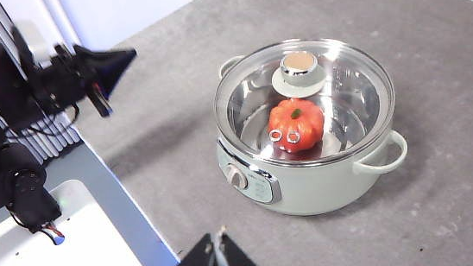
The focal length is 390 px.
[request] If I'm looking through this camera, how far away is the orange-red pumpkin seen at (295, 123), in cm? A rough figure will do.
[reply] 55 cm
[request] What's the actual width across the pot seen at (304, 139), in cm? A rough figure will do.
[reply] 24 cm
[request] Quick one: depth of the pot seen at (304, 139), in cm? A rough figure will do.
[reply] 55 cm
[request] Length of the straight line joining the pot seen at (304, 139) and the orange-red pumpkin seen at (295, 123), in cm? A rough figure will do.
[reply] 3 cm
